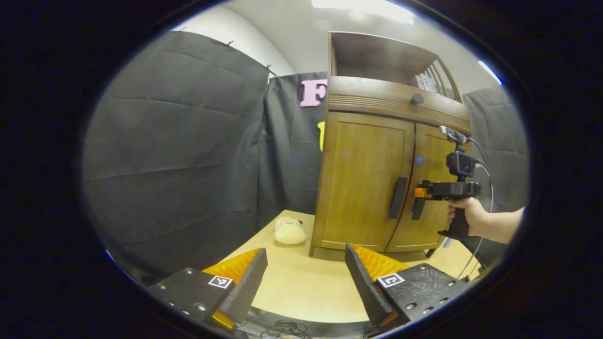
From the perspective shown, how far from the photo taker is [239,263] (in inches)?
3.36

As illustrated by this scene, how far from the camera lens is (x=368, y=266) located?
0.080m

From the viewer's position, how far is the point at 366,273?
0.237 feet

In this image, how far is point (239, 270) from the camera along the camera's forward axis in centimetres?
7.6

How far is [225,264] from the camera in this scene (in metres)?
0.080

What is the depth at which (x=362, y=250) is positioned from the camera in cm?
10.5

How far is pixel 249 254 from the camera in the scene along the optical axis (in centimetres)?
10.2

